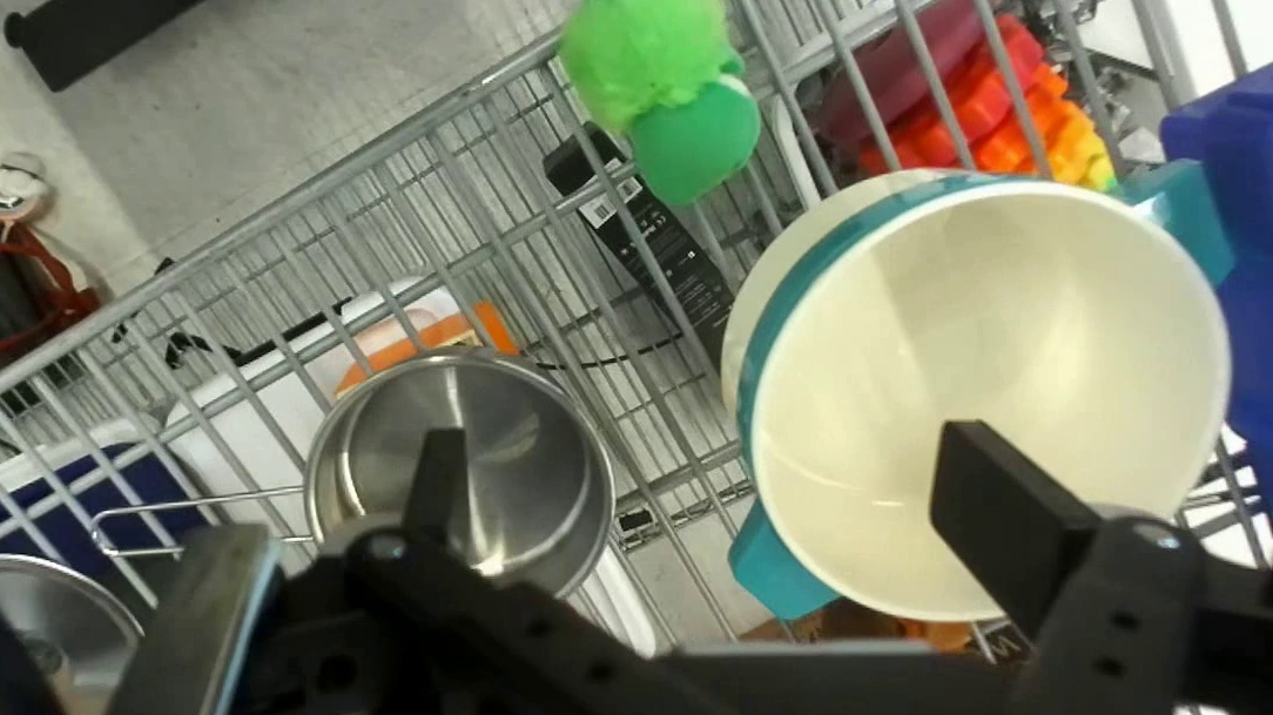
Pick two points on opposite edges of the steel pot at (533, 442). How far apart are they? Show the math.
Real size ≈ 10.1 cm
Opposite edges: (319, 426), (615, 494)
Size in the image = √((615 - 319)² + (494 - 426)²) = 304 px
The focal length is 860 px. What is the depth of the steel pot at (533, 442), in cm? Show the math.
Distance from the camera = focal length · real size / size in the image = 860 · 10.1 / 304 = 28.6 cm
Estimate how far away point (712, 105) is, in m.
0.255
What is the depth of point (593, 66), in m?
0.252
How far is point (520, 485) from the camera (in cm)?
30.3
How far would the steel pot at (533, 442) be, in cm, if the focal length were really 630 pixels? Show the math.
Distance from the camera = focal length · real size / size in the image = 630 · 10.1 / 304 = 20.9 cm
